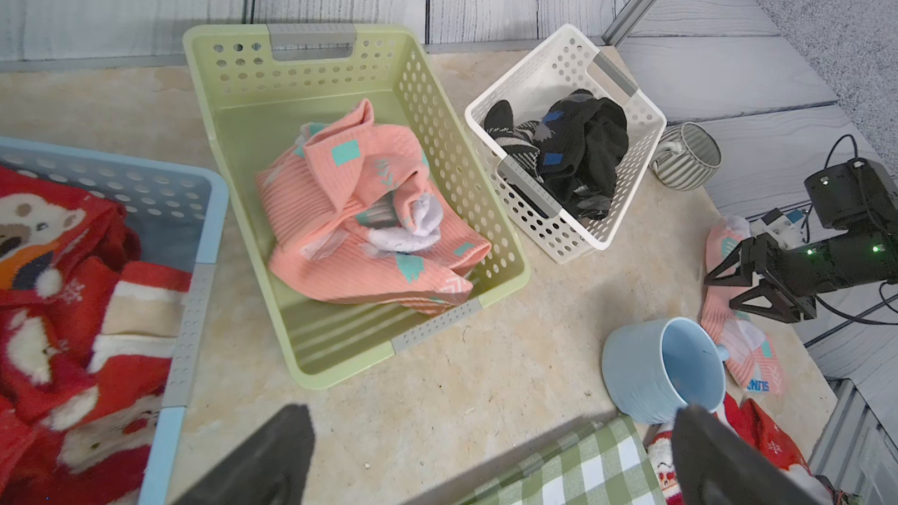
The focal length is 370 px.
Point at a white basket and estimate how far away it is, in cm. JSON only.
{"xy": [566, 65], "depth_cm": 59.2}
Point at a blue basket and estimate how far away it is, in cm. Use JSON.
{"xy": [173, 197], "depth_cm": 27.7}
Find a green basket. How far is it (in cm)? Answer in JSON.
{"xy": [266, 90], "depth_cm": 37.8}
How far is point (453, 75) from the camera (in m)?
0.531
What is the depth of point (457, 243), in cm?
37.0
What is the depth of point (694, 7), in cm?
67.7
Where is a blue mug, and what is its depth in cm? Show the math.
Location: (644, 373)
Edge pixels: (604, 381), (726, 359)
Size in pixels = √((726 - 604)² + (381 - 359)²) = 124 px
True size ≈ 13.0 cm
Depth = focal length · true size / size in pixels = 370 · 13.0 / 124 = 38.8 cm
